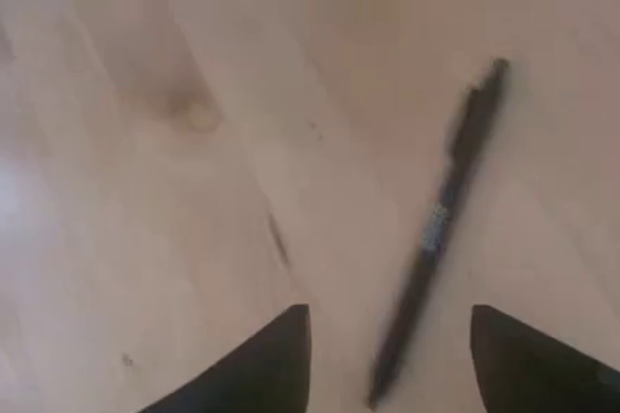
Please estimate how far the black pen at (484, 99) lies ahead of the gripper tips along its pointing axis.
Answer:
I'd say 9.9 cm.
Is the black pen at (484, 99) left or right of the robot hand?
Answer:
Right, judging by the image.
